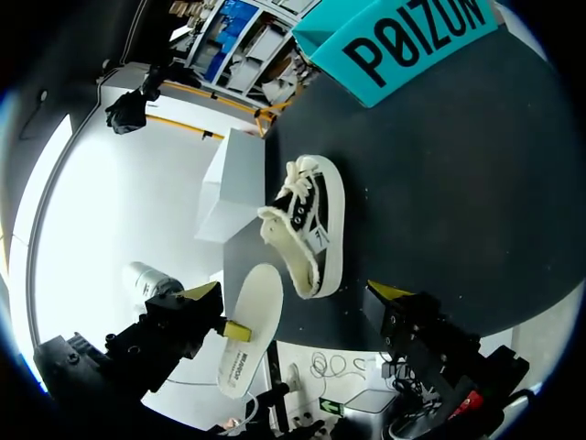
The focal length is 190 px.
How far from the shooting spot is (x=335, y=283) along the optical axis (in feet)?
0.966

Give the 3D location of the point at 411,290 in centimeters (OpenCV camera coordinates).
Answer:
(15.2, 9.4, 20.1)

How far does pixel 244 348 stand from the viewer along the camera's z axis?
0.778 ft

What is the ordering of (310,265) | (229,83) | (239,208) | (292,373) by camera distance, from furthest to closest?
(229,83)
(292,373)
(239,208)
(310,265)

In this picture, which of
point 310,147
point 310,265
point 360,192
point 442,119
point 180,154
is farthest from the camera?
point 180,154

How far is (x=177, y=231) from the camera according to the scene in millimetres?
1439

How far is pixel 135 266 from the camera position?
35.2 cm

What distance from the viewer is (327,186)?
31.7cm

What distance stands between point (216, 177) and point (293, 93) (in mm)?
1961

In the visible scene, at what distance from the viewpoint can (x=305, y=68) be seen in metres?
1.386

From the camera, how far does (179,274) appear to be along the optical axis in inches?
52.59

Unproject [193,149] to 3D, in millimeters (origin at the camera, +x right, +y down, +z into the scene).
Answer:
(-1041, -704, 1753)

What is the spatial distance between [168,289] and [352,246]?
1.175 ft

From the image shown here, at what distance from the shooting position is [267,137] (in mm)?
665

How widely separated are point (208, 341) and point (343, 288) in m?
1.570

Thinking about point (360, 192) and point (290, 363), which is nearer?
point (360, 192)

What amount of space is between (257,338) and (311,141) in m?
0.423

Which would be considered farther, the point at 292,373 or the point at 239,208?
the point at 292,373

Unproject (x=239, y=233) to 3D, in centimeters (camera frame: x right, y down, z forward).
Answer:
(-19.7, 6.0, 69.4)

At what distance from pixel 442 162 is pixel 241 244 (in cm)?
62.9

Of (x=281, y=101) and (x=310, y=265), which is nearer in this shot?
(x=310, y=265)

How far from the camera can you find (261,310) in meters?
0.265

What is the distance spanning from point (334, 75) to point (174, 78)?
197.1cm
